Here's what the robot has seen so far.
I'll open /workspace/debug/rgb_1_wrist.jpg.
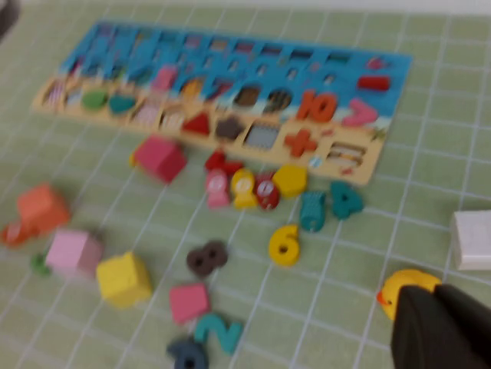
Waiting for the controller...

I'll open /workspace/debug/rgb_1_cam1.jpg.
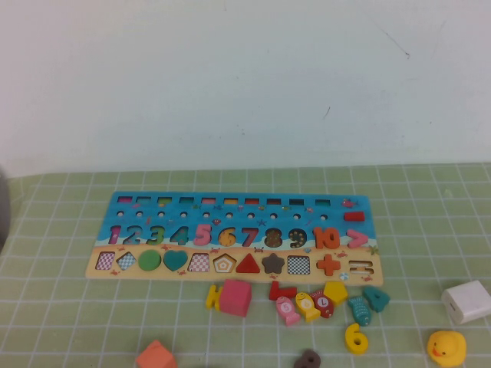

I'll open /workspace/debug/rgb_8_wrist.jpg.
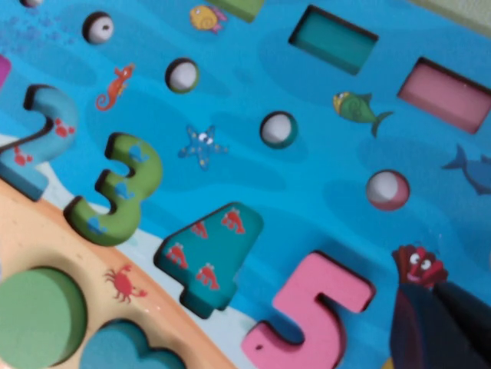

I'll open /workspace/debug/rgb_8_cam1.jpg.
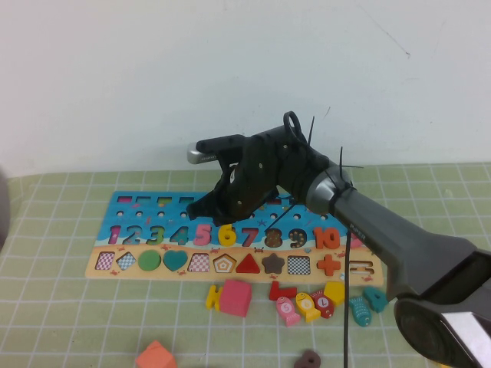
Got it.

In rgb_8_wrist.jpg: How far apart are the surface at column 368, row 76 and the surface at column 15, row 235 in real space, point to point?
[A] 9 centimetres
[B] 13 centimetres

B

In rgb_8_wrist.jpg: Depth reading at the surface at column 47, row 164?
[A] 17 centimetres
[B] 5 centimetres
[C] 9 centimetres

A

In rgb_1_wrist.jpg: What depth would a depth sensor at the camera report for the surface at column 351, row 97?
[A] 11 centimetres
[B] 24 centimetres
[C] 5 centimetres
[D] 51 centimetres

D

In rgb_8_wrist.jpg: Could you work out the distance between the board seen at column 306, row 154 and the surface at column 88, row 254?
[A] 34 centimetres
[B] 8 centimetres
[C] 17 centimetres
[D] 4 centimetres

B

